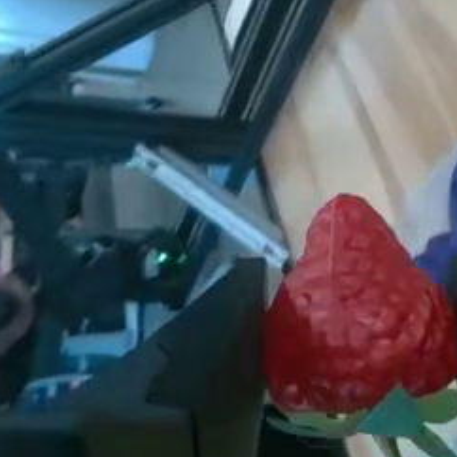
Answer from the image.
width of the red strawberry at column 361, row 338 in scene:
2.8 cm
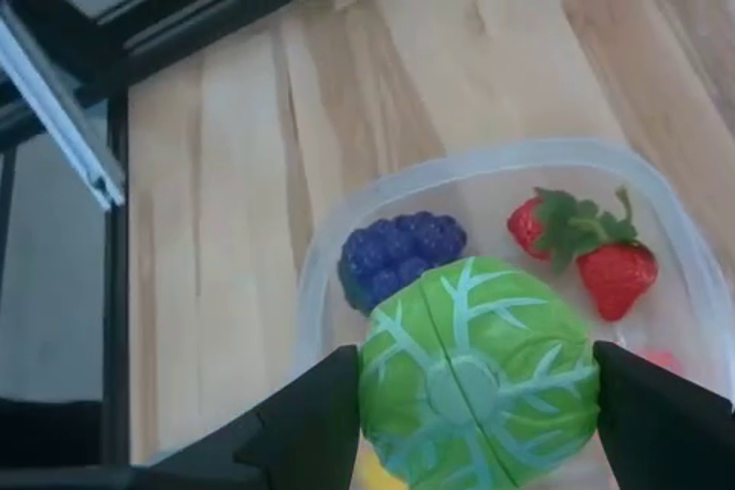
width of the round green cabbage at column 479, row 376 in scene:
4.7 cm
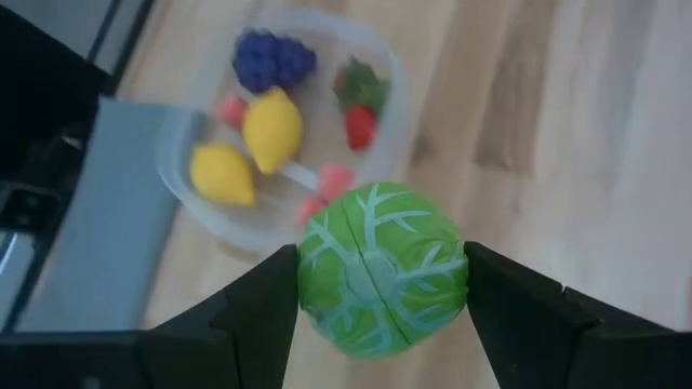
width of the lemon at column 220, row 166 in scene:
4.5 cm
